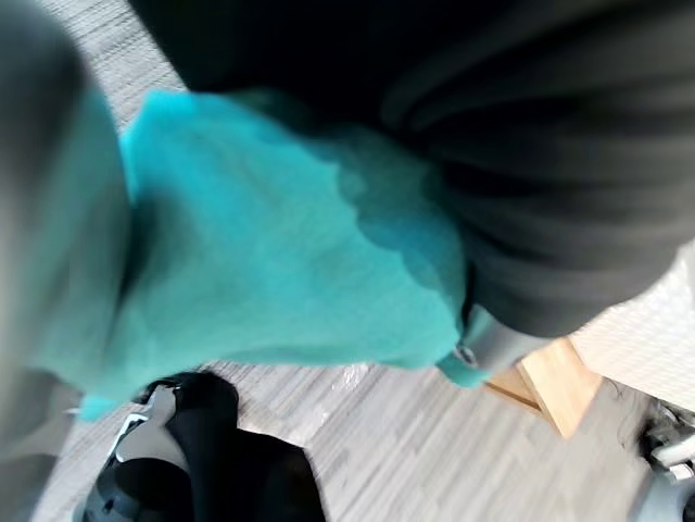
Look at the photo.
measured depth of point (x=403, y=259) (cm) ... 7.3
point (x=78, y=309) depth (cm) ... 6.1
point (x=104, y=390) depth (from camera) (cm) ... 7.4
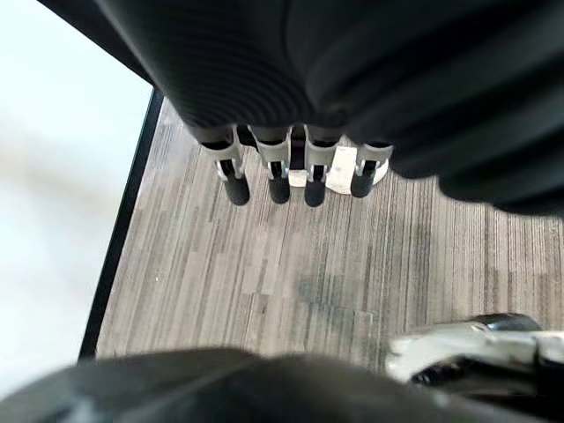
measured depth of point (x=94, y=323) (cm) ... 76.4
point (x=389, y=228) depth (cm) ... 56.6
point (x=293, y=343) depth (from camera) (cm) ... 57.6
